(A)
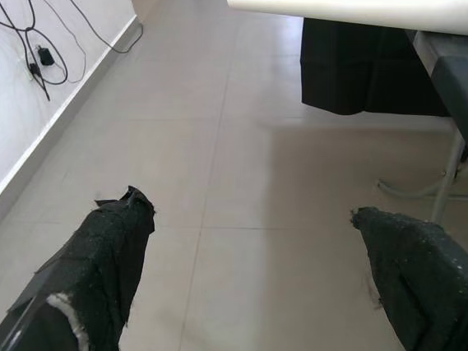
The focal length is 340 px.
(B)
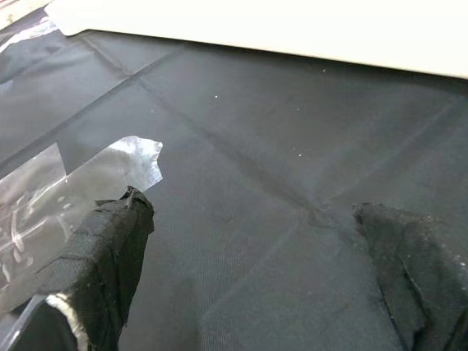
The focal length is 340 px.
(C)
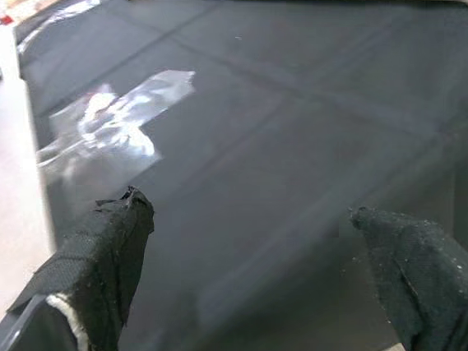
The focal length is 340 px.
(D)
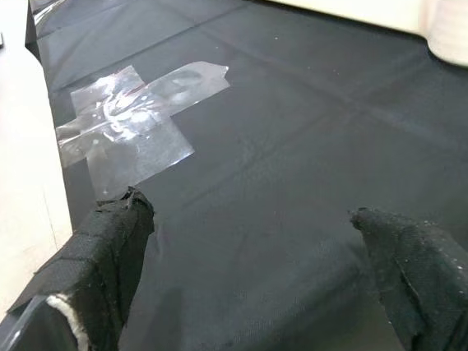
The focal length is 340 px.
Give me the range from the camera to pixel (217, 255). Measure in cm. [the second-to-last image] 15.3
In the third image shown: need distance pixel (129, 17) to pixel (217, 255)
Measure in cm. 40.8
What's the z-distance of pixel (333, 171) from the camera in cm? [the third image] 16.2
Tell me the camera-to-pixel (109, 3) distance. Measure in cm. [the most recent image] 49.2
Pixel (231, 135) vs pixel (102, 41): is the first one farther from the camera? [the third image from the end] no
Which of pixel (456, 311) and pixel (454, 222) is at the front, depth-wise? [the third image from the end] pixel (456, 311)
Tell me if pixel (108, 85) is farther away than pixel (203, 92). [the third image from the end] yes
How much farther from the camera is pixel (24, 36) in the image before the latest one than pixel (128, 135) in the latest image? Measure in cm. 34.8
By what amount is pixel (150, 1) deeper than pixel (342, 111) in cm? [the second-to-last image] 27.3
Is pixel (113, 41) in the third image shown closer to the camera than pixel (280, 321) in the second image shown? no
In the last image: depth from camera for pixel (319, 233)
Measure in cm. 14.9
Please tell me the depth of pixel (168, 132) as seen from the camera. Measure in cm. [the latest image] 22.9
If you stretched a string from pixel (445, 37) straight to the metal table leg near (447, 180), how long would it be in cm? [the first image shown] 55.1
